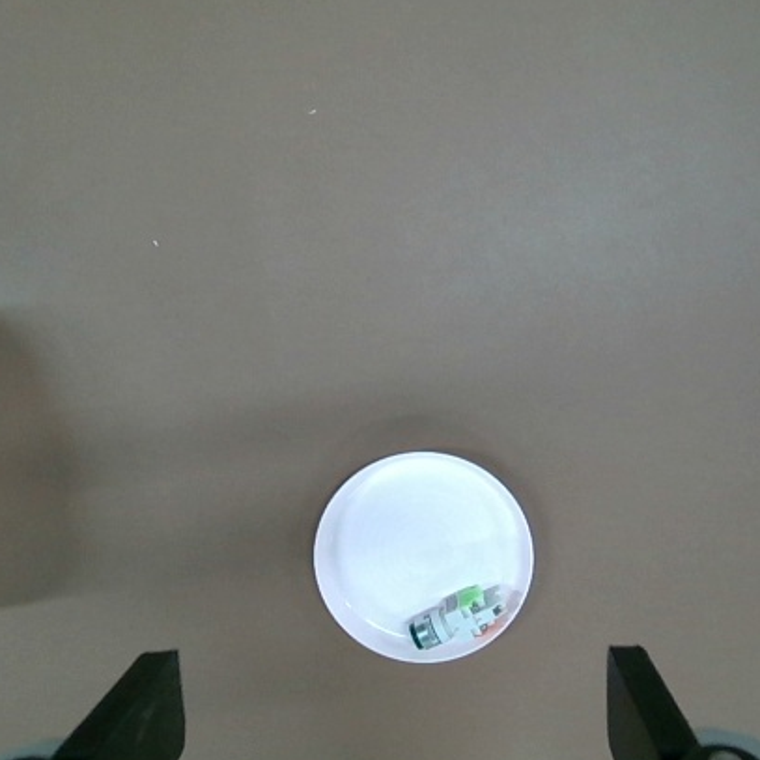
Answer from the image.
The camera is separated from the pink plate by 24.3in.
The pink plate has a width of 7.3in.
